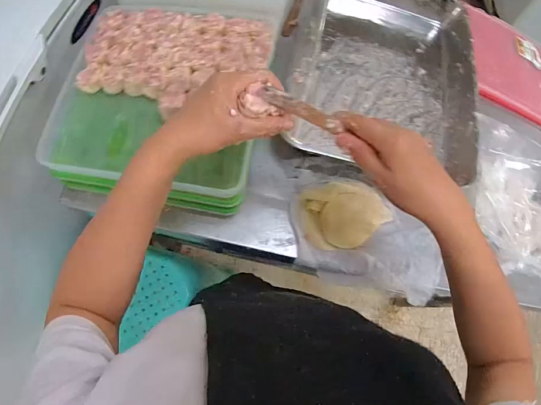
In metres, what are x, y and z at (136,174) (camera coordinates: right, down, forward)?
(-0.124, -0.028, 0.319)

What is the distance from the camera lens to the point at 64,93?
458mm

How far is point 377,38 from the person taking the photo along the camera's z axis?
66.0 cm

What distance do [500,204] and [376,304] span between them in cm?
94.4

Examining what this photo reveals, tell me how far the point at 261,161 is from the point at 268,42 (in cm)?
19.1

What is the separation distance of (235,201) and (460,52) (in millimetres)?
552

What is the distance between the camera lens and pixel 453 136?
1.920 feet

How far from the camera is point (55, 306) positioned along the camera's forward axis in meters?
0.298

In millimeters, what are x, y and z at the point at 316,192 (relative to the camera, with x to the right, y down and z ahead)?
(71, -15, 560)

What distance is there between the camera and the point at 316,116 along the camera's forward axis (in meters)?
0.332

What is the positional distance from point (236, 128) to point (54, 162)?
1.042 feet

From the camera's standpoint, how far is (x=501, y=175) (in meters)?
0.502

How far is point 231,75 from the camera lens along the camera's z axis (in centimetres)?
31.0

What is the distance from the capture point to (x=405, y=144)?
1.003 ft

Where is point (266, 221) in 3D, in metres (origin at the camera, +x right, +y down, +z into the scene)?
(-0.006, 0.029, 0.553)

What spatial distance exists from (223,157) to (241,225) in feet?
0.391

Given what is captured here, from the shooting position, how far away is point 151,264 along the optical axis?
2.460 ft

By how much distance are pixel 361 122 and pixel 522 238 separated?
15.16 inches
